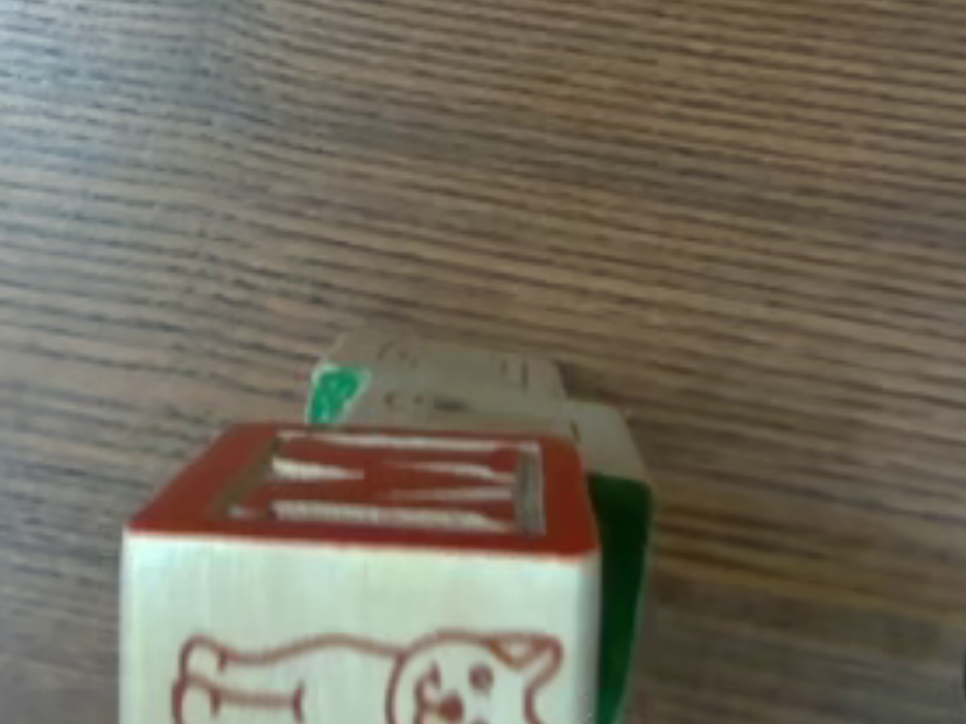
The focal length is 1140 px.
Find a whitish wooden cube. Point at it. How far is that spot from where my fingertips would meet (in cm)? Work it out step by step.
Where the fingertips would meet: at (421, 612), depth ≈ 9.5 cm
Whitish wooden cube: at (358, 564), depth ≈ 7.5 cm
Forward = object depth − fingertip depth = 7.5 − 9.5 = -2.0 cm
Right of the fingertips ≈ -0.4 cm
Down from the fingertips ≈ -1.1 cm
Distance = √(forward² + right² + down²) = √((-2.0)² + (-0.4)² + (-1.1)²) = 2.3 cm
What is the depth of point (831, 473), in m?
0.159
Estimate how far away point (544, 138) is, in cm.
16.1
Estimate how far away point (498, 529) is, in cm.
7.9
